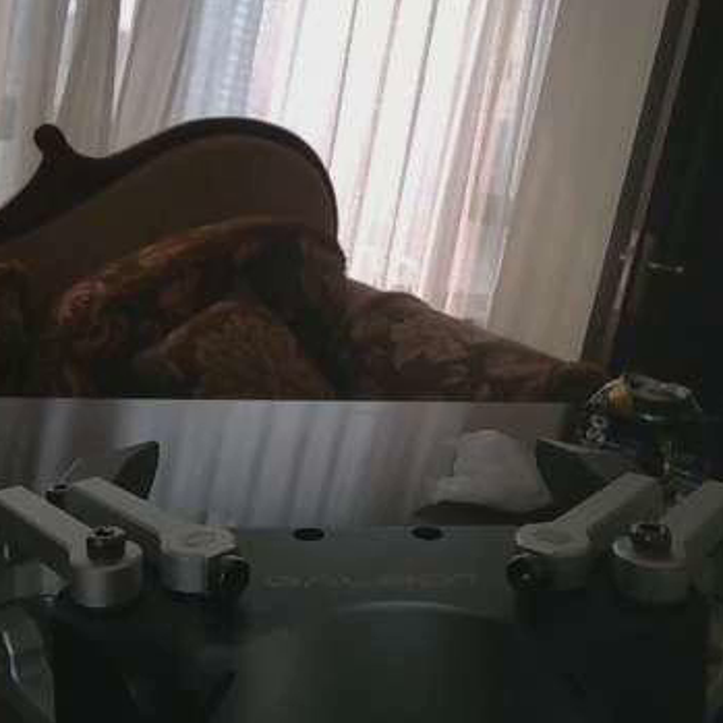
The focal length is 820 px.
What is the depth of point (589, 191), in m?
2.48
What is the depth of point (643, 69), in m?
2.35
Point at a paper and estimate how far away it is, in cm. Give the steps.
Position in the image: (492, 469)
Edge pixels: (489, 506), (500, 434)
Span in the image = √((500 - 489)² + (506 - 434)²) = 73 px
True span ≈ 5.0 cm
Distance = focal length · true span / span in the image = 820 · 5.0 / 73 = 56.2 cm
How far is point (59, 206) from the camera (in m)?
1.80
